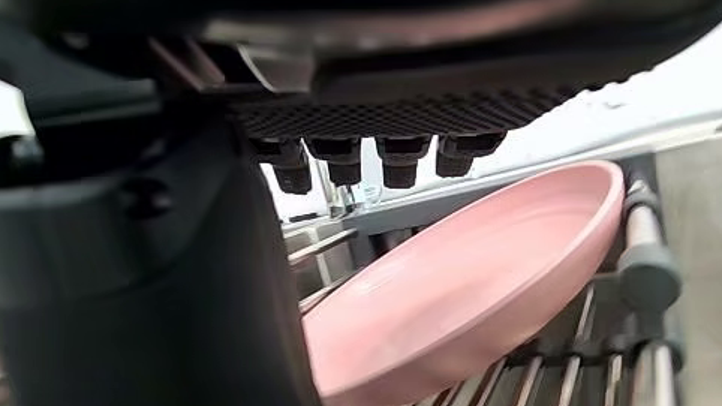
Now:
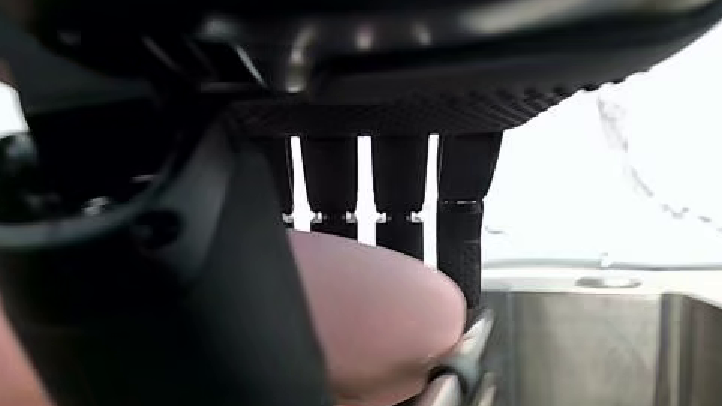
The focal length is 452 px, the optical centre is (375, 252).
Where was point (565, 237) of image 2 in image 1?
[693, 92]
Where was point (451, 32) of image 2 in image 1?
on the gripper
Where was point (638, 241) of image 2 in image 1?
out of view
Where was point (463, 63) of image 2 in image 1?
on the gripper
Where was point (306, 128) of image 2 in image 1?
on the gripper
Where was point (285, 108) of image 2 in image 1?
on the gripper
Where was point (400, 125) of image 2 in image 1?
on the gripper
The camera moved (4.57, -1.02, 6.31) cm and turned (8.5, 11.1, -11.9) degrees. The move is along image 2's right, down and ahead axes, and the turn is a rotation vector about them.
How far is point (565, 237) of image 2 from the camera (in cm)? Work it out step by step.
In image 1: (693, 92)
Lens distortion: small
Without the rotation = (693, 92) rotated by (-8.5, -11.1, 11.9) degrees = (586, 227)
Parallax in x = 586 − 565 = 21 px
Pixels from centre = 586 − 375 = 211 px
Depth = (focal length × move right − pixels from centre × move ahead) ÷ parallax = (452 × 4.57 − 211 × 6.31) ÷ 21 = (2065.64 − 1331.41) ÷ 21 = 734.23 ÷ 21 = 35.0 cm
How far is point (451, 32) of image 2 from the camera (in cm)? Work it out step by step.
In image 1: it moves with the camera, so can't triangulate
Depth ≈ 5.0 cm
